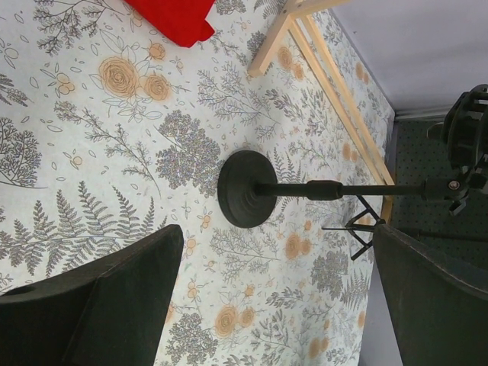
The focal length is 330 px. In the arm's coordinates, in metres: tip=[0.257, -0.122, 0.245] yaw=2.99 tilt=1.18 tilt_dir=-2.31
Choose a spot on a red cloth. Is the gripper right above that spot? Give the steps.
Red cloth: pixel (184, 33)
Spot straight below the gripper: (70, 206)
Offset right in the image ≈ 0.102 m
Offset up in the image ≈ 0.187 m
Image right, in the arm's axes = (cos(yaw), sin(yaw)) = (cos(2.99), sin(2.99)) = (-0.989, 0.151)
Image up, in the arm's axes = (-sin(yaw), cos(yaw)) = (-0.151, -0.989)
Move = offset right × image right + offset up × image up = 0.102 × (-0.989, 0.151) + 0.187 × (-0.151, -0.989) = (-0.129, -0.170) m
Goal = tip + move = (0.257, -0.122) + (-0.129, -0.170) = (0.128, -0.292) m
Distance to move = √((-0.129)² + (-0.170)²) = 0.213 m
Lined up (within 0.02 m)? 0.213 ≥ 0.02, so no
